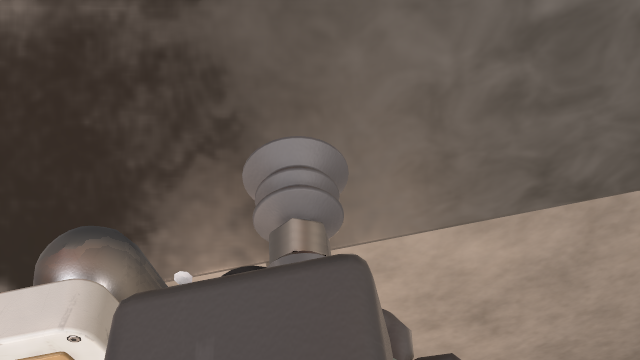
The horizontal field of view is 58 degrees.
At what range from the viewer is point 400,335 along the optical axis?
0.327 ft

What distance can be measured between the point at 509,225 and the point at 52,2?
63.75 inches

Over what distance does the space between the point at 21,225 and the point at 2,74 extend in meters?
0.166

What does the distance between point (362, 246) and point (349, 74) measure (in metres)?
1.406

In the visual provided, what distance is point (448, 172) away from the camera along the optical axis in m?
0.505

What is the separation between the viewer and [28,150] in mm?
451

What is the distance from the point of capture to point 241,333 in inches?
2.44

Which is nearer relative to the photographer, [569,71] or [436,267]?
[569,71]

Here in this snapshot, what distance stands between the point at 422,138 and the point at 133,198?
25.2 centimetres

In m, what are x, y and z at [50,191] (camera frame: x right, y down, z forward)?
(-0.227, 0.010, 0.485)

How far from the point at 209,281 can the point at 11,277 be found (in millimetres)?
581

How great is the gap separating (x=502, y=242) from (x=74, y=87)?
1.635 m

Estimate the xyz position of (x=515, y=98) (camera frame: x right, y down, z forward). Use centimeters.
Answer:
(15.3, -6.4, 45.1)

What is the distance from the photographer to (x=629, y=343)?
2418mm

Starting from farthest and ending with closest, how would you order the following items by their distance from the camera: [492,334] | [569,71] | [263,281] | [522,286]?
[492,334], [522,286], [569,71], [263,281]

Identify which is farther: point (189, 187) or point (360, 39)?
point (189, 187)

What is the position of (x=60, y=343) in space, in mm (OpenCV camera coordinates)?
(-101, 64, 224)

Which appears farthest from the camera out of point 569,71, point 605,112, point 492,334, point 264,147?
point 492,334

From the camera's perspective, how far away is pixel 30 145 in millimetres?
447

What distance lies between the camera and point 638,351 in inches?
97.63

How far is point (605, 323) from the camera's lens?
227.6cm

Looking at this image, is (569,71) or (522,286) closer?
(569,71)

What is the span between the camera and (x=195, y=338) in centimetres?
6.3
